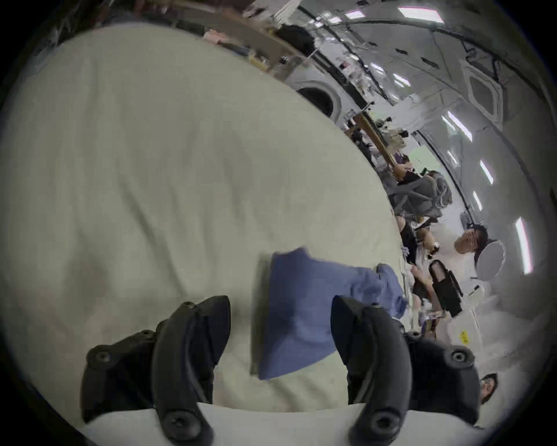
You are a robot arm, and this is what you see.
Verify: the spot at column 141, row 233 has smaller depth from the camera than the spot at column 399, row 107. True or false? True.
Verify: the spot at column 163, row 215 has smaller depth from the camera than the spot at column 257, row 82. True or false? True.
Verify: the spot at column 233, row 131 has smaller depth from the camera than the spot at column 367, row 141. True or false? True.
The spot at column 345, row 178 is less than 310 millimeters from camera, true? True or false? False.
